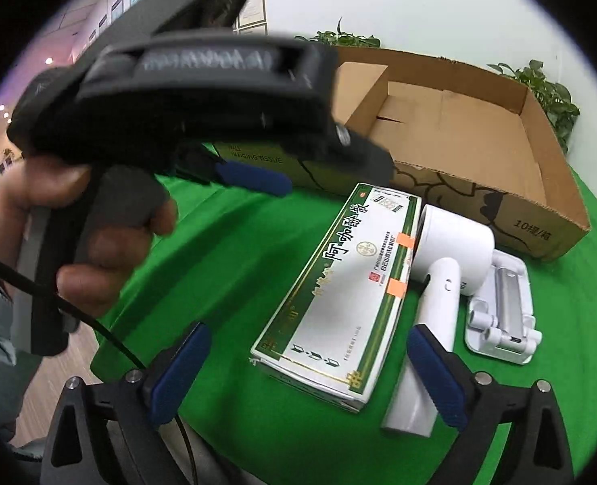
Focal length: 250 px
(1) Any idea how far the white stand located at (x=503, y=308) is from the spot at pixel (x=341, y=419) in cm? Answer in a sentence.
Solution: The real-world distance between the white stand located at (x=503, y=308) and the spot at pixel (x=341, y=419) is approximately 12.2 cm.
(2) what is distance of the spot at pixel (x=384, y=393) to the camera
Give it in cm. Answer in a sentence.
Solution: The spot at pixel (x=384, y=393) has a depth from the camera of 11.0 cm.
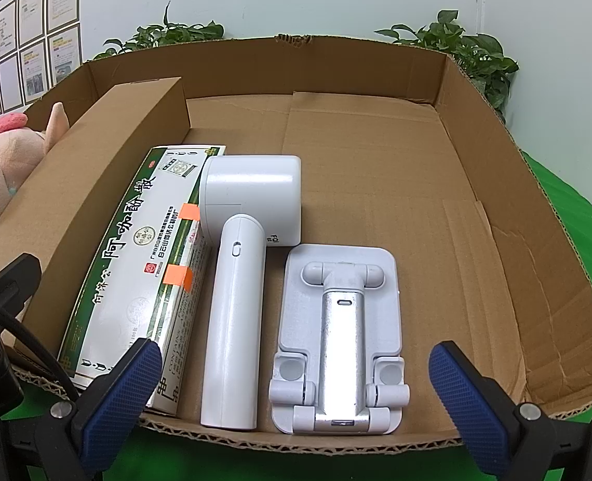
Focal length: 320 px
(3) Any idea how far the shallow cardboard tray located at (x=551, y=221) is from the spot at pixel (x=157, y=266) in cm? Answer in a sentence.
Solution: The real-world distance between the shallow cardboard tray located at (x=551, y=221) and the spot at pixel (x=157, y=266) is approximately 21.6 cm.
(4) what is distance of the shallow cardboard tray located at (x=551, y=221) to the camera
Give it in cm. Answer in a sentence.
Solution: The shallow cardboard tray located at (x=551, y=221) has a depth from the camera of 13.4 cm.
